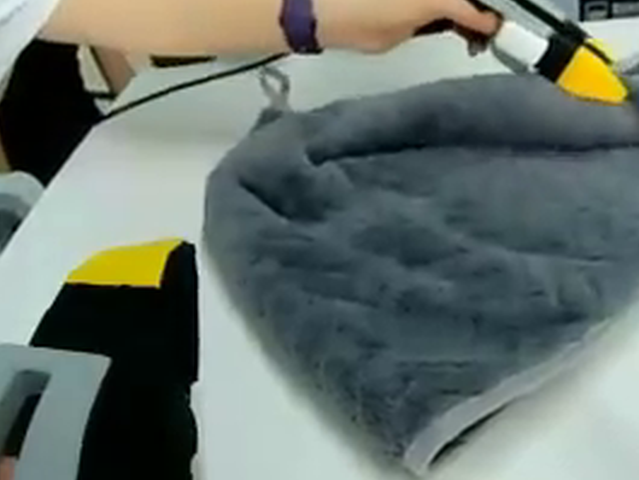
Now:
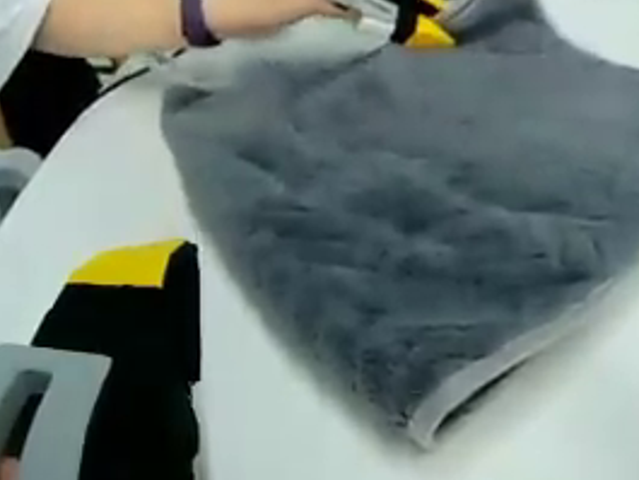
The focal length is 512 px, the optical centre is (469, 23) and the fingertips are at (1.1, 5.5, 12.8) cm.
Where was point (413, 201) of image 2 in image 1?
[414, 238]
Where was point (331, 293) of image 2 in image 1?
[332, 326]
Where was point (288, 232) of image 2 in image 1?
[291, 262]
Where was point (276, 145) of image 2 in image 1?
[281, 182]
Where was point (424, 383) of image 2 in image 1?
[420, 417]
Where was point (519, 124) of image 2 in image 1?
[517, 160]
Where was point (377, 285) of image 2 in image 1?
[377, 321]
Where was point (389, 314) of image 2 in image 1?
[388, 349]
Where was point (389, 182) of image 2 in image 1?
[391, 220]
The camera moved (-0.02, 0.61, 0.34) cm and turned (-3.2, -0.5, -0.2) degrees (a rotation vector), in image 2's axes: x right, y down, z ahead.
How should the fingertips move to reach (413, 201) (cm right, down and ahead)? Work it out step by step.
Match in image 1: (414, 238)
Lens distortion: too large to triangulate
Depth ~ 22.7 cm
Right of the camera ~ -2.6 cm
Down from the camera ~ 8.3 cm
From the fingertips = (right, down, depth) - fingertips = (-2.6, 8.3, 22.7) - (1.1, 5.5, 12.8) = (-3.7, 2.8, 9.9) cm
Would the fingertips close on that exact spot? no
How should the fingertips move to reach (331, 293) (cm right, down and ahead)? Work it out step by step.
Match in image 1: (332, 326)
Lens distortion: too large to triangulate
Depth ~ 16.2 cm
Right of the camera ~ -5.0 cm
Down from the camera ~ 9.8 cm
From the fingertips = (right, down, depth) - fingertips = (-5.0, 9.8, 16.2) - (1.1, 5.5, 12.8) = (-6.1, 4.3, 3.4) cm
Would the fingertips close on that exact spot? no
